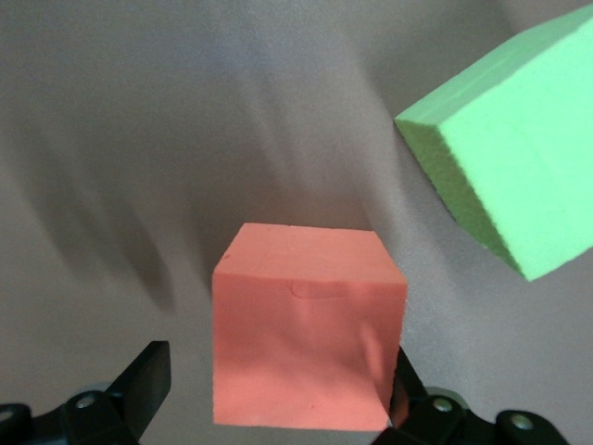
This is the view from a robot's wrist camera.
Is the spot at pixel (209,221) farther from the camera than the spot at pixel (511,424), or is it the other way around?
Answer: spot at pixel (209,221)
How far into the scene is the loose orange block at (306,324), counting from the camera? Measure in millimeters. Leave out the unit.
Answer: 115
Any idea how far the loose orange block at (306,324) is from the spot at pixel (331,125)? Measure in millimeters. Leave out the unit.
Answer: 88
